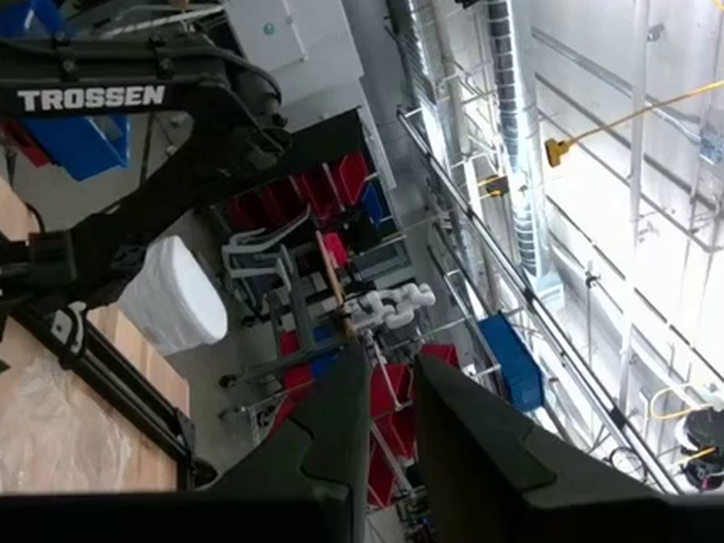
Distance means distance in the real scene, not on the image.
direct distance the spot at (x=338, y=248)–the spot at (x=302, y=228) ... 34 centimeters
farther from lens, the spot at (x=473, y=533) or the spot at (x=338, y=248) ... the spot at (x=338, y=248)
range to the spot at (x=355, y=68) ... 487 centimeters
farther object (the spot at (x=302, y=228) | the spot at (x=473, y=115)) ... the spot at (x=473, y=115)
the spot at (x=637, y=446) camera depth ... 388 centimeters
